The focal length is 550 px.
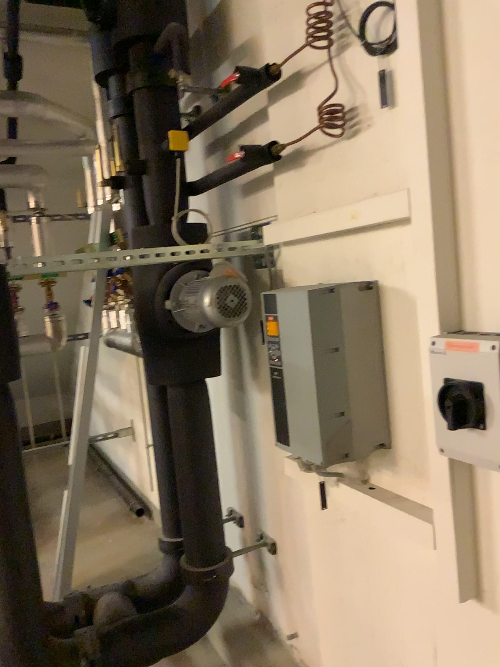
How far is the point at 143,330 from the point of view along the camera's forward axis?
6.09 ft

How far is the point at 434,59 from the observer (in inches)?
41.8

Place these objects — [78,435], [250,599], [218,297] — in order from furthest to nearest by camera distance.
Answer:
[78,435], [250,599], [218,297]

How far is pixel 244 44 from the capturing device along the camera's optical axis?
1.84 meters

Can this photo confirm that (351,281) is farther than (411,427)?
Yes

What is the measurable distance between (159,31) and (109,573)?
234 centimetres

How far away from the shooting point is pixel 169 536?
2.21 metres

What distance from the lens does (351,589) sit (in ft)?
5.28

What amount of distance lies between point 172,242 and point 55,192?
224 cm

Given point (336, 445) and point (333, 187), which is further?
point (333, 187)

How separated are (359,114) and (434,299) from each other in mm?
506

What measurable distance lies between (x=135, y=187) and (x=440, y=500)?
1.53 metres

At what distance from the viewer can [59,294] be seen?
4.51 metres

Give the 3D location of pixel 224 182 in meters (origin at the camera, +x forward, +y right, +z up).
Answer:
(1.83, -0.08, 0.48)

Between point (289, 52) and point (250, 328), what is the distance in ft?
3.08

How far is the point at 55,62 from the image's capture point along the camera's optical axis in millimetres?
3035

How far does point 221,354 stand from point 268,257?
57 centimetres

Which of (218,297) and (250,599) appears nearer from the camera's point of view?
(218,297)

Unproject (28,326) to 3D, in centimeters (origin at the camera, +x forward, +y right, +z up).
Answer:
(343, -137, 0)

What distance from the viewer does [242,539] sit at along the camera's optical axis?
6.79ft

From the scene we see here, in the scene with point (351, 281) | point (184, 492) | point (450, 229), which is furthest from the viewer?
point (184, 492)

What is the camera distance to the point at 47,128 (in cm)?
292

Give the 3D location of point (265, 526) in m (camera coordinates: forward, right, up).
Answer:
(2.22, 0.07, -0.80)
